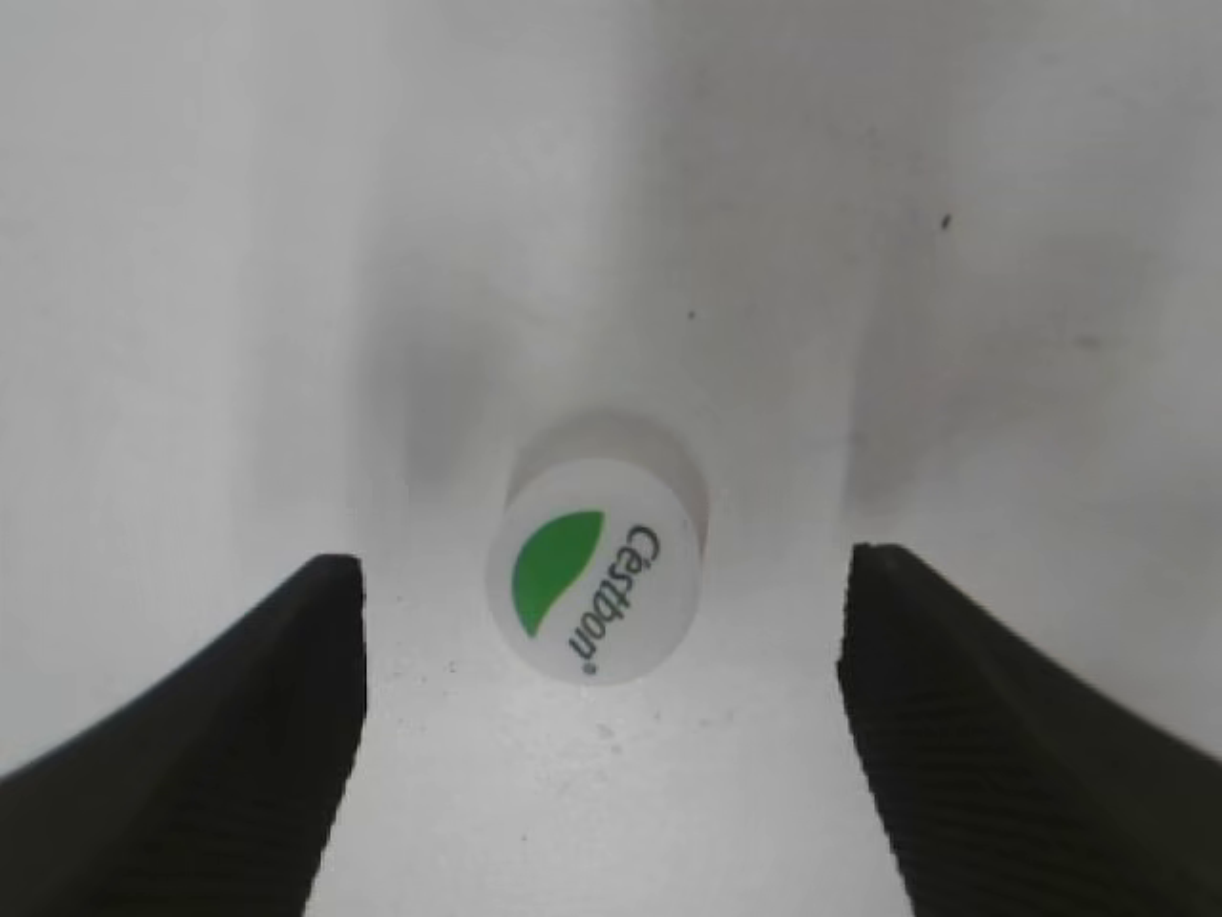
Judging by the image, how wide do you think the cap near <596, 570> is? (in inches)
Maybe 1.2 in.

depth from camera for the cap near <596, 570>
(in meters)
That's 0.132 m.

